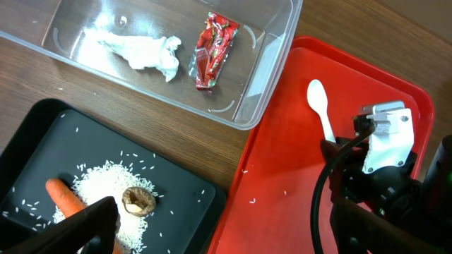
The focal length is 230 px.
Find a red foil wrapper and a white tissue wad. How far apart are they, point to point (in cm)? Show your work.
Red foil wrapper: at (216, 49), depth ≈ 32.8 cm
White tissue wad: at (145, 51), depth ≈ 30.0 cm
Gap across the image ≈ 9.3 cm
Depth gap = 32.8 − 30.0 = 2.8 cm
Distance = √(gap across the image² + depth gap²) = √(9.3² + 2.8²) = 9.7 cm
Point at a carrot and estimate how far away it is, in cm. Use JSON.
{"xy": [63, 200], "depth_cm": 29.0}
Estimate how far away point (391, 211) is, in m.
0.224
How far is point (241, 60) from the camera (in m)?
0.356
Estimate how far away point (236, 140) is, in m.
0.353
